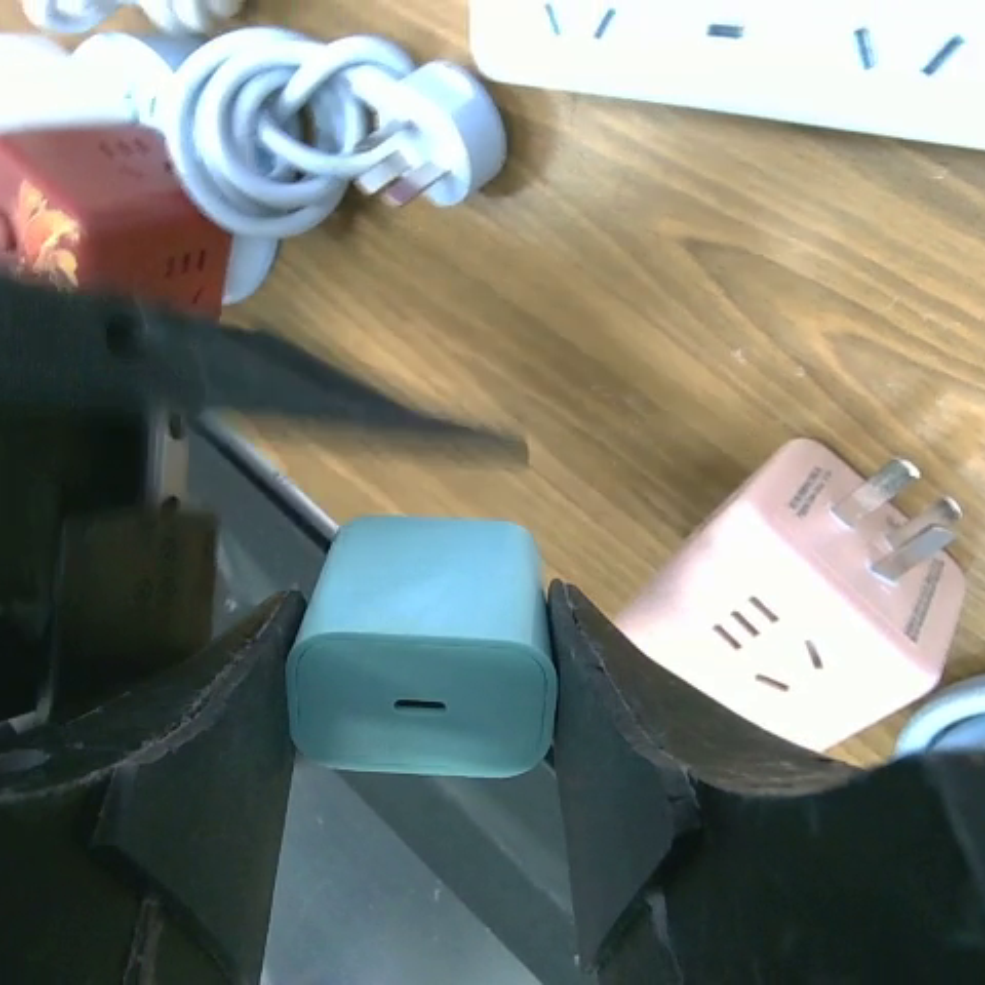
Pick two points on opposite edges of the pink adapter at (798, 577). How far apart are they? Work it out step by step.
Actual size ≈ 5.7 cm
Edge pixels: (723, 508), (925, 692)
Apparent size = √((925 − 723)² + (692 − 508)²) = 273 px
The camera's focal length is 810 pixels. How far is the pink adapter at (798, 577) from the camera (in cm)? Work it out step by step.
Depth = focal length × actual size ÷ apparent size = 810 × 5.7 ÷ 273 = 16.9 cm
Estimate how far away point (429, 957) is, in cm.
45.6
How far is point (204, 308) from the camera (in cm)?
28.5
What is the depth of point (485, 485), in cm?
29.4
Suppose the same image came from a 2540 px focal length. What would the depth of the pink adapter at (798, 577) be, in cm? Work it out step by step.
Depth = focal length × actual size ÷ apparent size = 2540 × 5.7 ÷ 273 = 53.0 cm
